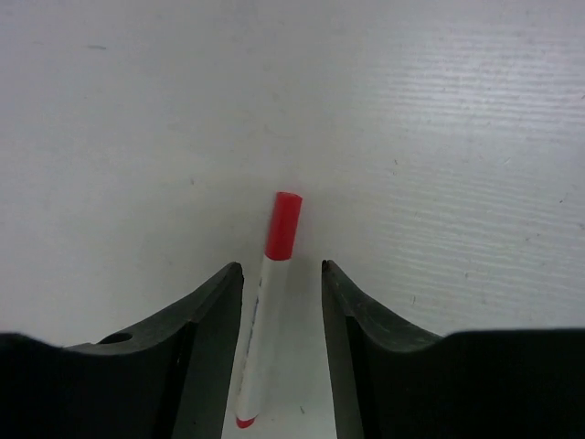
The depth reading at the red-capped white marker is eighteen centimetres.
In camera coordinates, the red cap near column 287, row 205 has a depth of sixteen centimetres.
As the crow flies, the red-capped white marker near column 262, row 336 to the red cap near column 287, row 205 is seven centimetres.
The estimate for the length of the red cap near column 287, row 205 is three centimetres.
